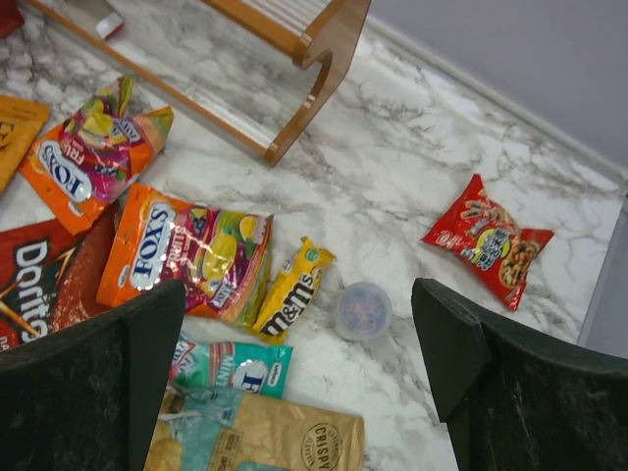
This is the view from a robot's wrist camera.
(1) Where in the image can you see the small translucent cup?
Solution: (x=363, y=309)
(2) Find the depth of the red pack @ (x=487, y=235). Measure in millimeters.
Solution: approximately 451 millimeters
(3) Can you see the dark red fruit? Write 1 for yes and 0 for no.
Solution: 0
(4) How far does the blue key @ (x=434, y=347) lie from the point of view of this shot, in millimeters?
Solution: blue key not visible
